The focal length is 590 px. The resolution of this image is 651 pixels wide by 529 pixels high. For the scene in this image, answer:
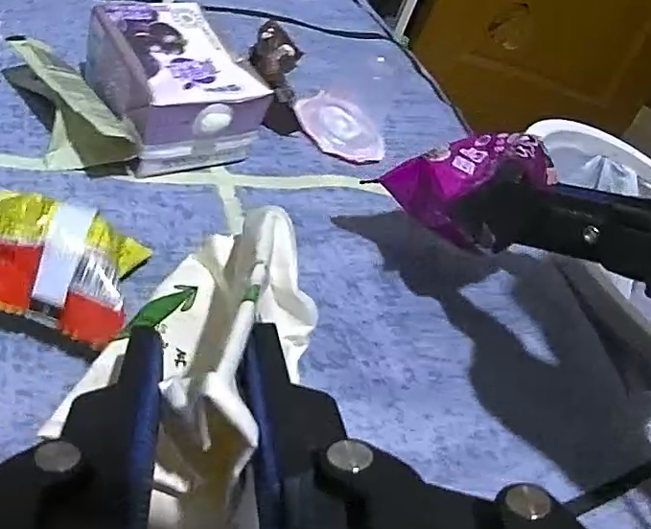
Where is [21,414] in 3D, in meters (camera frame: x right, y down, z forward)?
(-0.074, 0.040, 0.132)

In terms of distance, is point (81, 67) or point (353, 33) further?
point (353, 33)

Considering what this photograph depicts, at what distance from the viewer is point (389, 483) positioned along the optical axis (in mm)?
77

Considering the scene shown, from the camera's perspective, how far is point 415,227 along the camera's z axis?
9.80 inches

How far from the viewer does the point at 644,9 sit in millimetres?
1303

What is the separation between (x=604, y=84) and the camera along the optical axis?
146.4cm

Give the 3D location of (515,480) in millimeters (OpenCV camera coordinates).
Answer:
(64, 70, 177)

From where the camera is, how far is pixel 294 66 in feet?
0.98

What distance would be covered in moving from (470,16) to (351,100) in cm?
109.0

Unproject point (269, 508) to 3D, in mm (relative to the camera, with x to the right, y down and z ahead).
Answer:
(-6, 34, 78)

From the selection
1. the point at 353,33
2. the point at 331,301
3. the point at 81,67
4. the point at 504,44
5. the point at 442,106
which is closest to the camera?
the point at 331,301

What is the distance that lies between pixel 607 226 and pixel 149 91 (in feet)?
0.50

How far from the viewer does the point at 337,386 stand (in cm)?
17.8

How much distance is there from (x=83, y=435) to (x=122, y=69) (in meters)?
0.16

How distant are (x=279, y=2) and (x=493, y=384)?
282mm

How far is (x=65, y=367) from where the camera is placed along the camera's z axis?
5.75 inches

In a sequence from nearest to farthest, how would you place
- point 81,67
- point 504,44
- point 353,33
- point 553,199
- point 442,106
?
point 553,199, point 81,67, point 442,106, point 353,33, point 504,44

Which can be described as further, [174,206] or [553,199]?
[174,206]

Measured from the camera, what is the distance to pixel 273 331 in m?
0.12

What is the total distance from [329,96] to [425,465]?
19.2 cm

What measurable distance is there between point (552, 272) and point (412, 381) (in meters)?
0.11

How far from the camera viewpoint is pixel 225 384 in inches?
3.88

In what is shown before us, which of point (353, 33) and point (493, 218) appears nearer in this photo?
point (493, 218)
